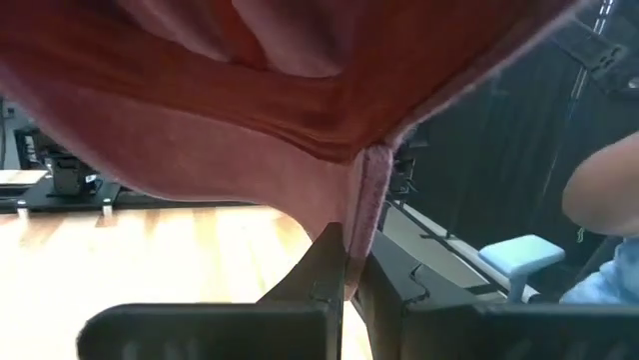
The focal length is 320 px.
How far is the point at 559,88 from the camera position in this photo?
1.692 meters

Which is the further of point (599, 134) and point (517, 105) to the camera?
point (517, 105)

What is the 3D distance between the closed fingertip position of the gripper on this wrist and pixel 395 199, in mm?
661

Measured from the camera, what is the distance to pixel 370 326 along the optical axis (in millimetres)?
84

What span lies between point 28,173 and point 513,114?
2.227 m

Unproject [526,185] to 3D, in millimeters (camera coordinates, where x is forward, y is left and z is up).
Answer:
(1889, -1208, -13)

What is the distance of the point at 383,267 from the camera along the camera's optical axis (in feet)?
0.242

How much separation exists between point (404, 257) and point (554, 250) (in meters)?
0.974

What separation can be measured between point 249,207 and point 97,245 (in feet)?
0.817

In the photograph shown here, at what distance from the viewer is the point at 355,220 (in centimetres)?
8.2

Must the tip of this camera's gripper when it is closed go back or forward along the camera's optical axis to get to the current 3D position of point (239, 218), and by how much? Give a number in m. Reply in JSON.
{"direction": "forward", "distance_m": 0.462}

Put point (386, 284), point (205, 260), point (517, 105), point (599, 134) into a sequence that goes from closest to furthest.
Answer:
point (386, 284), point (205, 260), point (599, 134), point (517, 105)

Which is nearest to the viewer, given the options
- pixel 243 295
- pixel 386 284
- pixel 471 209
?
pixel 386 284

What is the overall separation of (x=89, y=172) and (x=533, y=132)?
6.832ft

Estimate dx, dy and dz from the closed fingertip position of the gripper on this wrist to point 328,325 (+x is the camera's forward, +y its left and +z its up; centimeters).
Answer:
(-7.3, 0.9, 0.3)

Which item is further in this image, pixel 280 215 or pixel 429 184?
pixel 429 184

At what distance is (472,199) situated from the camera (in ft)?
7.509

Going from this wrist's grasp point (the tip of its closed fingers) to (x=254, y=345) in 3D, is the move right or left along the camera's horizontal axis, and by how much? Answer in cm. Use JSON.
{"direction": "left", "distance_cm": 1.8}

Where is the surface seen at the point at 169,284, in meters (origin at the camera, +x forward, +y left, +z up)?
(0.394, 0.187, -0.124)

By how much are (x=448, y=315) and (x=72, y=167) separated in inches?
24.87

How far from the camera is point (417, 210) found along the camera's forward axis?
9.420 ft

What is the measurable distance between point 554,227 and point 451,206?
0.785m

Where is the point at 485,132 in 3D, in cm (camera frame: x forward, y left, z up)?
(215.1, -109.8, 33.9)

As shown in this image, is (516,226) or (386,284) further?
(516,226)

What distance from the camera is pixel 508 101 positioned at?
1981mm

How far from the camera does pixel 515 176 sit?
1958 mm

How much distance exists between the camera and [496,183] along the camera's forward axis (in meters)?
2.093
